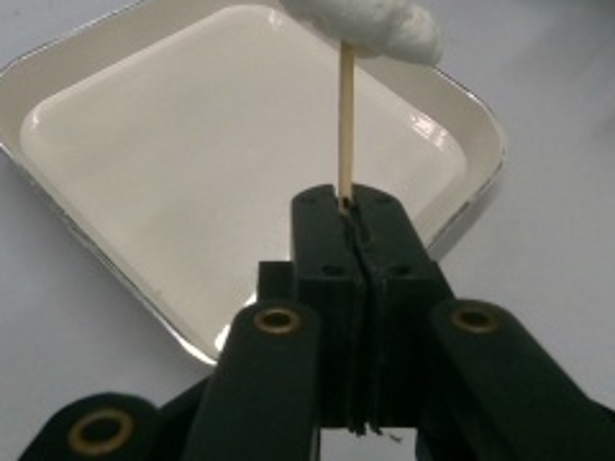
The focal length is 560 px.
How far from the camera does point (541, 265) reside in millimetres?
207

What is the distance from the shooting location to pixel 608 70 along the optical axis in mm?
281

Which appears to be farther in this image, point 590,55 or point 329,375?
point 590,55

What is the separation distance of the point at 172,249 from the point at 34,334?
4.8cm

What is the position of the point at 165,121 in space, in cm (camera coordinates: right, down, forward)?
(-5.4, -4.2, 20.7)

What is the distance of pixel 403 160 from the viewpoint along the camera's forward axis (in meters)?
0.22

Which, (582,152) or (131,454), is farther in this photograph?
(582,152)

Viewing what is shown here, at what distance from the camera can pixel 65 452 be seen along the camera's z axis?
0.06m

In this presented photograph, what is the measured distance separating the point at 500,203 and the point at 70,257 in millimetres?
159

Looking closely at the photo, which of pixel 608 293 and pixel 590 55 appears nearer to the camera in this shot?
pixel 608 293

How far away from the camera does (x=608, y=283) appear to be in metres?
0.21

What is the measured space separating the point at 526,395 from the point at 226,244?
13.5 cm

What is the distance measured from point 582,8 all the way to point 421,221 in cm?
19.4

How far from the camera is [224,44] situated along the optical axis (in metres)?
0.24

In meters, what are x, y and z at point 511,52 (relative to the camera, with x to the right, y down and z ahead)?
(0.100, -0.089, 0.275)

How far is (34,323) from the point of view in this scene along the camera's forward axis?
0.16 m

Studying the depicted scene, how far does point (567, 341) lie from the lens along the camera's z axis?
19.2 centimetres
